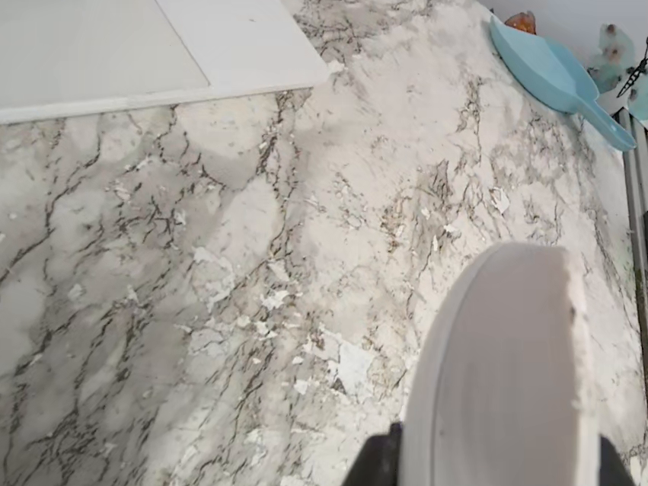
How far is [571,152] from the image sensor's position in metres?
0.49

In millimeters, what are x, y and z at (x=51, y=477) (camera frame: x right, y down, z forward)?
(-79, 66, 203)

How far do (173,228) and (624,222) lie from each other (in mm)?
418

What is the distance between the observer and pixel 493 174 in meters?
0.40

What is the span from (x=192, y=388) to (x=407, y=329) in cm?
11.0

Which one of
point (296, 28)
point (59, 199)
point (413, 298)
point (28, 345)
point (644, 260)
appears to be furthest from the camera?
point (644, 260)

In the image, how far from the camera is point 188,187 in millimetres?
276

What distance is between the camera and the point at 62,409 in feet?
0.70

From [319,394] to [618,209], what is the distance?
1.268 feet

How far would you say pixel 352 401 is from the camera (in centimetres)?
25.3

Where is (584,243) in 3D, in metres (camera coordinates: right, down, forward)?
(0.226, 0.004, 0.412)

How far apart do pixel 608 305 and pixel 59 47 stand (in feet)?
1.27

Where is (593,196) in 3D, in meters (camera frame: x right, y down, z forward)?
(0.267, -0.040, 0.463)

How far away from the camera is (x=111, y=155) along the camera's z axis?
268 millimetres

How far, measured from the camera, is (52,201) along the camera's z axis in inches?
9.74

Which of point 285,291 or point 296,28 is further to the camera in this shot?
point 296,28

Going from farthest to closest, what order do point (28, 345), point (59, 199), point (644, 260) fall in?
point (644, 260) > point (59, 199) > point (28, 345)

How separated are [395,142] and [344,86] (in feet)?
0.18

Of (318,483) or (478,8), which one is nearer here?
(318,483)

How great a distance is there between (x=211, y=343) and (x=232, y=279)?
0.03 meters

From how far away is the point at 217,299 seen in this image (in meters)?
0.25

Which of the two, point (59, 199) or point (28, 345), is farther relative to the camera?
point (59, 199)

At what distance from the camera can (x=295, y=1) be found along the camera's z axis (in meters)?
0.41
